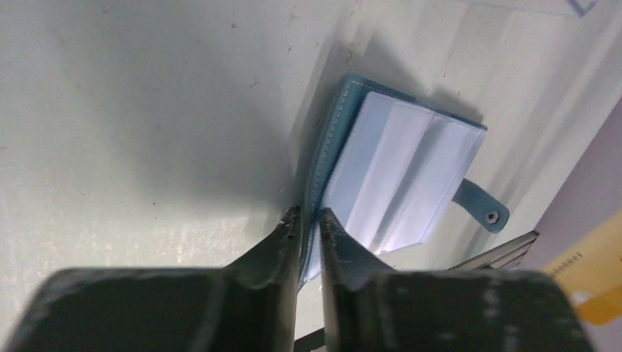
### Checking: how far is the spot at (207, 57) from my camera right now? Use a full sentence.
Measured from the camera, the spot at (207, 57) is 97 millimeters away.

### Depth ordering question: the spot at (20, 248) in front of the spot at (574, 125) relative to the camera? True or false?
true

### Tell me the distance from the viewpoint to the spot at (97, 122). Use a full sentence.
From where the picture was taken, the spot at (97, 122) is about 87 millimeters away.

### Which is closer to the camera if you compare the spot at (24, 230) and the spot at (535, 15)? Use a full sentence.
Weighing the spot at (24, 230) against the spot at (535, 15) for camera distance, the nearer is the spot at (24, 230).

